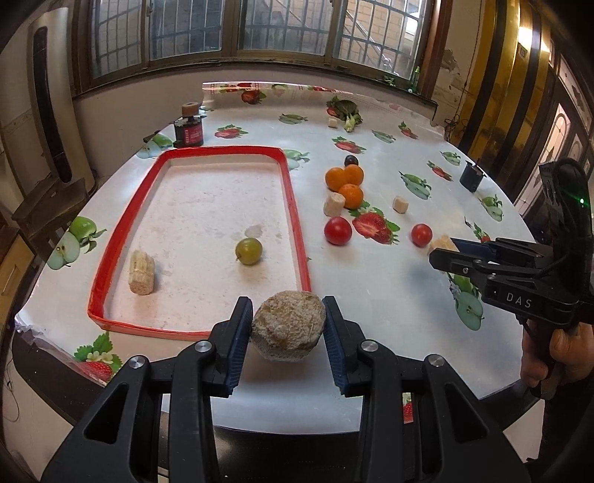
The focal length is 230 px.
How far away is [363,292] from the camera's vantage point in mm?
224

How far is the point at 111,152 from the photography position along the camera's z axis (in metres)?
1.406

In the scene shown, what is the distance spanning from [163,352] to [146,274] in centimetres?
7.2

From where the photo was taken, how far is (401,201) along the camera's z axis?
31.2 centimetres

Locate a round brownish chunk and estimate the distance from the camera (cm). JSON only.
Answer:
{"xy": [288, 325], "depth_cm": 9.5}

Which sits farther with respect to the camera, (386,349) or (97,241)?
(97,241)

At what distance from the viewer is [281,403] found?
14.6 cm

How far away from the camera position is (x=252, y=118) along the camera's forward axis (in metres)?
0.534

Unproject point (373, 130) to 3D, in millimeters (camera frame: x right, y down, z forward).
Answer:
(261, -336, 586)

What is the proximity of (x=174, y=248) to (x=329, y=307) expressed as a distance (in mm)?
193

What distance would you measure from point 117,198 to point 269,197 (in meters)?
0.233

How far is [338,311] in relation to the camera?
0.335 ft

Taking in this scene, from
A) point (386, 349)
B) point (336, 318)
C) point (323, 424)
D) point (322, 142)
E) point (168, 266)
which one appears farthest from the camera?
point (322, 142)

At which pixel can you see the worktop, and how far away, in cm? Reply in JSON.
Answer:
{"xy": [371, 297], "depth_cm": 22.0}

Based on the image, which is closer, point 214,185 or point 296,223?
point 296,223

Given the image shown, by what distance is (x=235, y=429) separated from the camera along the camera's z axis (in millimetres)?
124

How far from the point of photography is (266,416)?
137 mm

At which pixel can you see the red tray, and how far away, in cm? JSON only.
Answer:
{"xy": [293, 208], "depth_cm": 26.0}

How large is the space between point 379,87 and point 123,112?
1791 millimetres

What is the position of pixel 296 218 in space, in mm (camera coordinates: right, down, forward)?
(12, -27, 246)
